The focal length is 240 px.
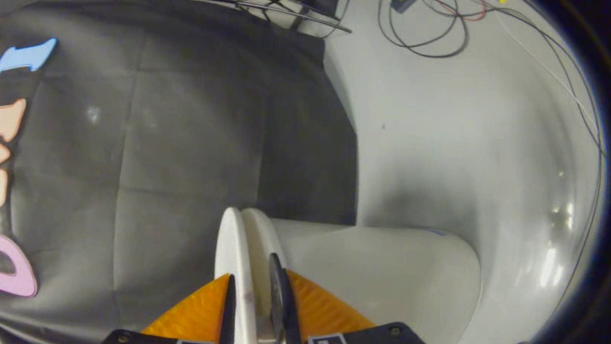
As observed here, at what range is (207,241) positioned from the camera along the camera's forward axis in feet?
1.822

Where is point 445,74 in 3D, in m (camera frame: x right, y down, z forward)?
(0.297, -0.222, 0.400)

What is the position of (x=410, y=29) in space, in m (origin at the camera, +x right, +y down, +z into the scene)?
(0.285, -0.399, 0.465)

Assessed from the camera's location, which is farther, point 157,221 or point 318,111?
point 318,111

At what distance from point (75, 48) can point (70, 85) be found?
0.559ft

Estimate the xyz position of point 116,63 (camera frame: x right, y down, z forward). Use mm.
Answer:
(-498, -367, 465)

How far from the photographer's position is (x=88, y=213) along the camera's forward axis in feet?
1.387

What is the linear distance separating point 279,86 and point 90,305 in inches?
36.49

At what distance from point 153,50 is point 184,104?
0.232m

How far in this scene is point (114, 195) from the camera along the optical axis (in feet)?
1.512

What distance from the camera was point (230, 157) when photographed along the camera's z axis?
59.0 cm

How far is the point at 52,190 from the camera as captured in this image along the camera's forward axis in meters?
0.373

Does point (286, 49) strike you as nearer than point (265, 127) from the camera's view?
No

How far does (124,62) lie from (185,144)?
1.134 feet

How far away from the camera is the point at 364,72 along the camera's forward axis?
0.648 meters

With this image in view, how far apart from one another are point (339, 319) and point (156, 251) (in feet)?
1.911

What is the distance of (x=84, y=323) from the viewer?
0.350m

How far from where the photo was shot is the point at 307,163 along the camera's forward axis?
26.14 inches

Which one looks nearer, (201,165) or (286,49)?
(201,165)

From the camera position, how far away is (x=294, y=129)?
0.657 meters

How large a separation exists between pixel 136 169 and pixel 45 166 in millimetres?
294
